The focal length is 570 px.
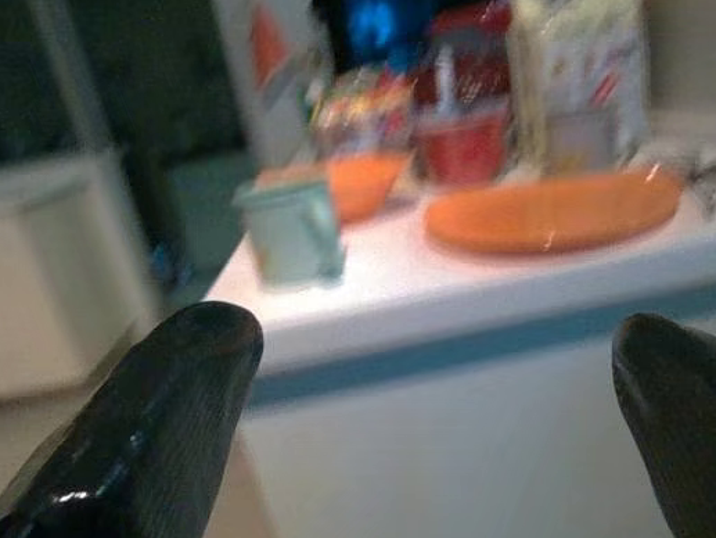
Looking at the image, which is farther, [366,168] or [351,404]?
[366,168]

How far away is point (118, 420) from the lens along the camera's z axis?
6.5 cm

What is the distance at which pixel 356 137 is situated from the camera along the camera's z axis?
0.792 meters

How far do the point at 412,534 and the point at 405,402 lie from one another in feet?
0.451

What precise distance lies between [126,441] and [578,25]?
29.47 inches

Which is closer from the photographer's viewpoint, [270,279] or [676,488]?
[676,488]

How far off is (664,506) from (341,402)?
0.370 metres

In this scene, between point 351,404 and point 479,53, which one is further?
point 479,53

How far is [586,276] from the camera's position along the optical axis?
0.399 metres

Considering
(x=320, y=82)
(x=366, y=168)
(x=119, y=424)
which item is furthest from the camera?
(x=320, y=82)

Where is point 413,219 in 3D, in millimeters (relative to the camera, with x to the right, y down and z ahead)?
(60, -52, 606)

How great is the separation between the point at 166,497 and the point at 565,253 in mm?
392

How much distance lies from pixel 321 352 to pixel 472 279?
0.400ft

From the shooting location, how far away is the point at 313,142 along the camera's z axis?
31.42 inches

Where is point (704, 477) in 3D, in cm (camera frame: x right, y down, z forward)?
(4.6, 2.8, 7.1)

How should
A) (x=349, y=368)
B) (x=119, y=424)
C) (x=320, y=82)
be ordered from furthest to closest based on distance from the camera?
(x=320, y=82)
(x=349, y=368)
(x=119, y=424)

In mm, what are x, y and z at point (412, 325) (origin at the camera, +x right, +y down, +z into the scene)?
(40, 41, 405)

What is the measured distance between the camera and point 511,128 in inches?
29.44

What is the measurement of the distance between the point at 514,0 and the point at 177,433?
76.9 centimetres

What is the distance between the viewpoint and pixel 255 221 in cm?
46.1

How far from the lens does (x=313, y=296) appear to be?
437mm

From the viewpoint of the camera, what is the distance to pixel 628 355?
0.311ft

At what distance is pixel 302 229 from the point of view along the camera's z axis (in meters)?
0.455
